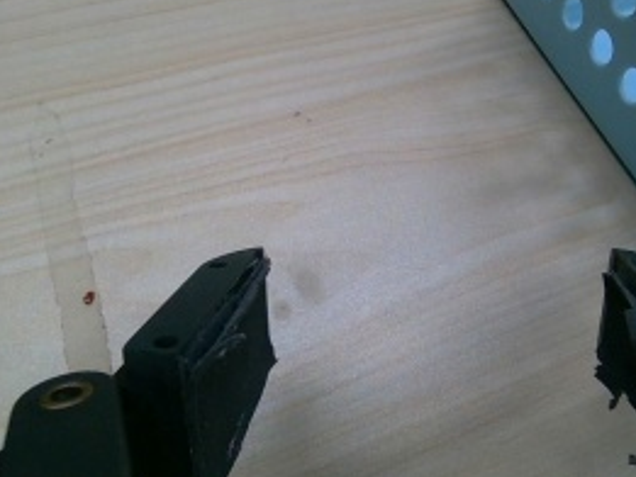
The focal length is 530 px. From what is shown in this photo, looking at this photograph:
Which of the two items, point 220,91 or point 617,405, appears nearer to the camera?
point 617,405

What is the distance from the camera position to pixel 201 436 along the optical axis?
0.231 ft

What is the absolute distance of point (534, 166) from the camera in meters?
0.15

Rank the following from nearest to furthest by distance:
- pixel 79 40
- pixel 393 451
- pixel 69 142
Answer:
pixel 393 451 < pixel 69 142 < pixel 79 40

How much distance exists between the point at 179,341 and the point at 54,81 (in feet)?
0.45

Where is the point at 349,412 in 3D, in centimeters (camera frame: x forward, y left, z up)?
(12.0, -0.7, -4.0)

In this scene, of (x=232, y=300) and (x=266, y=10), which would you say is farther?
(x=266, y=10)

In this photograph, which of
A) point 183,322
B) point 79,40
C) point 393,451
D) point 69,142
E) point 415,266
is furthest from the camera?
point 79,40

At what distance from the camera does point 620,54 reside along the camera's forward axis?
0.13 metres

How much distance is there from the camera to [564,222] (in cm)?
14.1

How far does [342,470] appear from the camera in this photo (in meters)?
0.11

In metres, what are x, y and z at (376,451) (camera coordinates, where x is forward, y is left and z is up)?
(0.115, -0.013, -0.048)

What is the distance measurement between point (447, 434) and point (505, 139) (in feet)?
0.29

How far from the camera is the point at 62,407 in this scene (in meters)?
0.07

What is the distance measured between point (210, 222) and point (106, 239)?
0.03 m

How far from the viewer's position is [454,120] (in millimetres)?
162

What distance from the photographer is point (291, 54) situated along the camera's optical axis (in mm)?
179

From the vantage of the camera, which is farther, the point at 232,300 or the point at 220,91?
the point at 220,91

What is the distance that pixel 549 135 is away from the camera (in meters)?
0.16

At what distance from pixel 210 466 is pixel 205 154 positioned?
104mm

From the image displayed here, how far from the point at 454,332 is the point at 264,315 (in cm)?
5.5

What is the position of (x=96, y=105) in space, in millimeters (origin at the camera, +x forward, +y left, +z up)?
(171, 66, 40)

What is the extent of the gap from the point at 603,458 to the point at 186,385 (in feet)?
0.32
